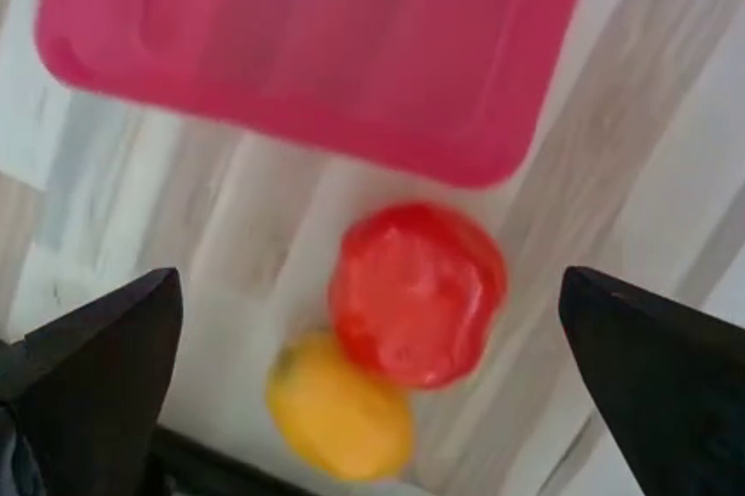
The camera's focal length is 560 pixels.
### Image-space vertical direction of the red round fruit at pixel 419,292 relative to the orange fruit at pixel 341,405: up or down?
Up

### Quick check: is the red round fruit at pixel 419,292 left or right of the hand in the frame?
Right

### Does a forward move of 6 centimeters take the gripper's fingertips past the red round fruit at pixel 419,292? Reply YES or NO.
NO

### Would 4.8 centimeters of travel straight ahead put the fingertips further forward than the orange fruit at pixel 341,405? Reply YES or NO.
NO

